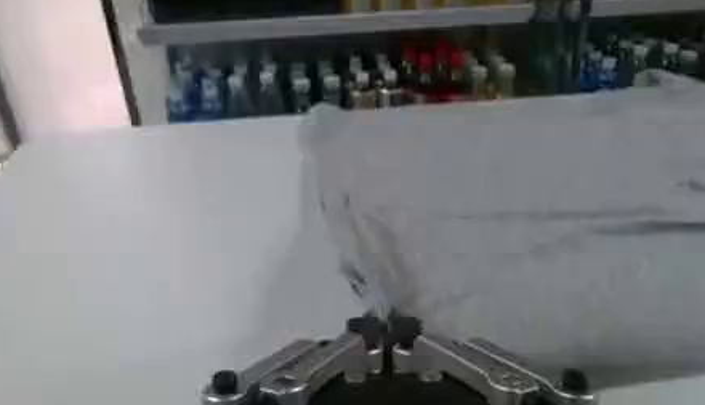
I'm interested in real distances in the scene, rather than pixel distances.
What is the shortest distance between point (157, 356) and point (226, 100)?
1061 millimetres

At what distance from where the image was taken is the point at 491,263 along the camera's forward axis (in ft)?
0.960

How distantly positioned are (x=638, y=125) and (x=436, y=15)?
804 millimetres

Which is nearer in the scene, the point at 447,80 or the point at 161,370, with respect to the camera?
the point at 161,370

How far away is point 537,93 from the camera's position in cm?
125.1

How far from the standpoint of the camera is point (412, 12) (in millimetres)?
1173

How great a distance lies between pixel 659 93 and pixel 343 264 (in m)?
0.399

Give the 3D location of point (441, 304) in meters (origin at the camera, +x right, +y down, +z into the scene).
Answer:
(0.044, 0.051, 0.265)

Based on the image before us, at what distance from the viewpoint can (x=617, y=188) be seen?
358 millimetres

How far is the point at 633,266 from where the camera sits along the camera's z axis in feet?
0.940

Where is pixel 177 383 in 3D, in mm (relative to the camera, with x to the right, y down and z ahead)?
(-79, 81, 238)

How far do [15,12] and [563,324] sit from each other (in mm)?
1933

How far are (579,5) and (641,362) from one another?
1038mm

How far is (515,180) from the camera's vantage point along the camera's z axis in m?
0.371

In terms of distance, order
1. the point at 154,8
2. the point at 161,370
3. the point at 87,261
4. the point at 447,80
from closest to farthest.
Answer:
the point at 161,370, the point at 87,261, the point at 154,8, the point at 447,80

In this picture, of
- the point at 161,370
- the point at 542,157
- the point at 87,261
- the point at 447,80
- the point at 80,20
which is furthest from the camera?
the point at 80,20

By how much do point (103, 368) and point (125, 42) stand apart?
3.266 ft

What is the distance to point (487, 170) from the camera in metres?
0.388

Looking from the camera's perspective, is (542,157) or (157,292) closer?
(157,292)

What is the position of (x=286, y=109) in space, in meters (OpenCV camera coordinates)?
(-0.161, -0.225, 1.280)

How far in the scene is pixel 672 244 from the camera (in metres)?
0.303

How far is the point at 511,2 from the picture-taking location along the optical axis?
120.8 centimetres
